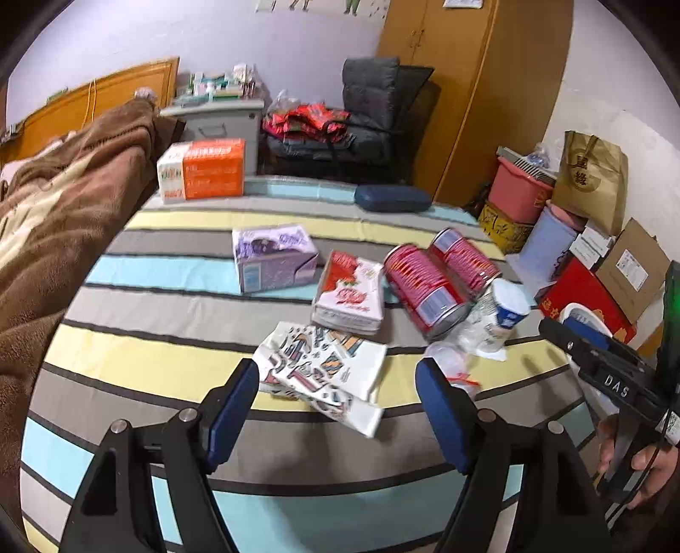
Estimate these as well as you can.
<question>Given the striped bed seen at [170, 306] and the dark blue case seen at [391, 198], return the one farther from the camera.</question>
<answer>The dark blue case is farther.</answer>
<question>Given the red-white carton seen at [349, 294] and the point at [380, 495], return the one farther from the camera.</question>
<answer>The red-white carton seen at [349, 294] is farther.</answer>
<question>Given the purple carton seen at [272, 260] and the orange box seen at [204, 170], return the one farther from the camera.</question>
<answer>The orange box is farther.</answer>
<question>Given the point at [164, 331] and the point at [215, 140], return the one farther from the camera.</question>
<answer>The point at [215, 140] is farther.</answer>
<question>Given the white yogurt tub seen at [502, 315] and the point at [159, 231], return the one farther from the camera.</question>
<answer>The point at [159, 231] is farther.</answer>
